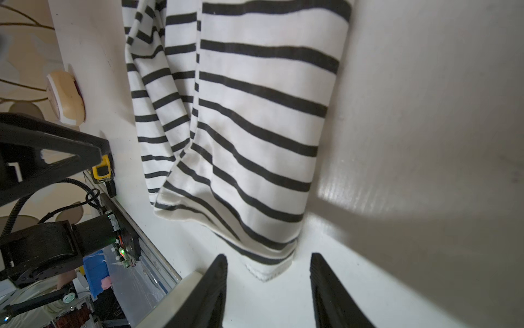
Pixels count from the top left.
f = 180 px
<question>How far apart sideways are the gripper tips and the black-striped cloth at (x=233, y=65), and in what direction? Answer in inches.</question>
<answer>left 0.7 inches</answer>
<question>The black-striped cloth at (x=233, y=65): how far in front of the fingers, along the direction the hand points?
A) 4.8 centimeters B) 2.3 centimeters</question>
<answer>A) 4.8 centimeters</answer>
